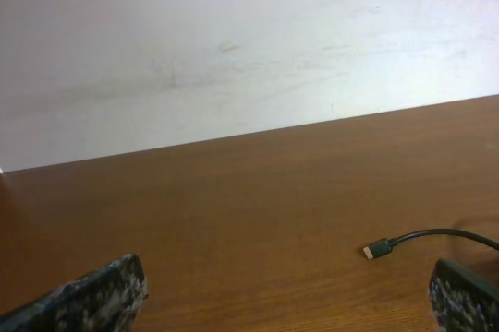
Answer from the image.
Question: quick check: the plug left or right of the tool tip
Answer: To line up with the plug, the gripper must shift right.

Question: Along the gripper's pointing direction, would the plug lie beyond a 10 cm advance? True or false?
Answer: True.

